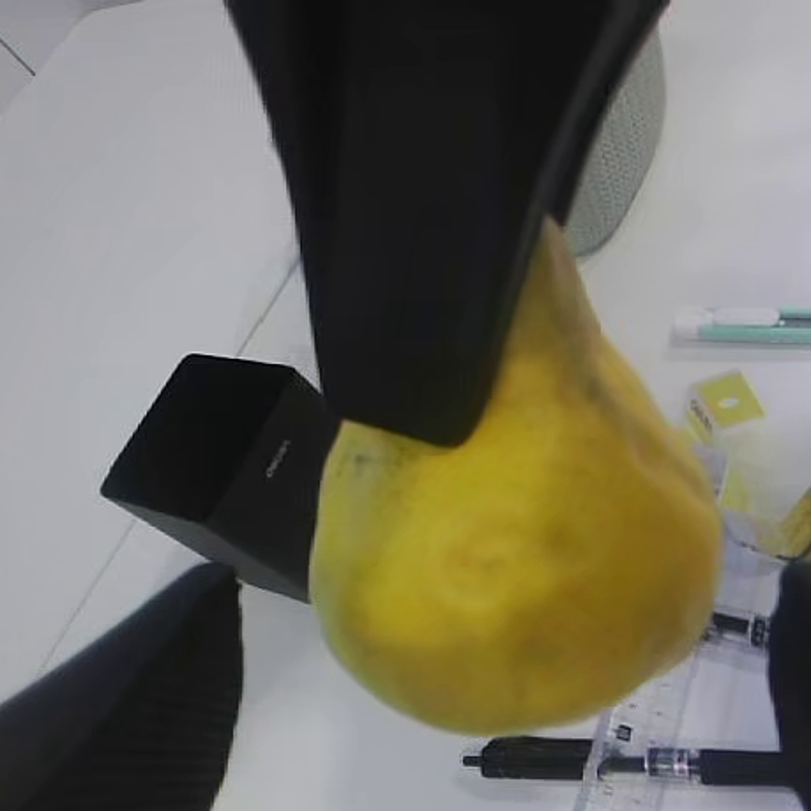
camera depth of the pen holder at pixel column 225, row 470 - 13.8 inches
the pen holder at pixel column 225, row 470 offset left or right - 4.3 inches left
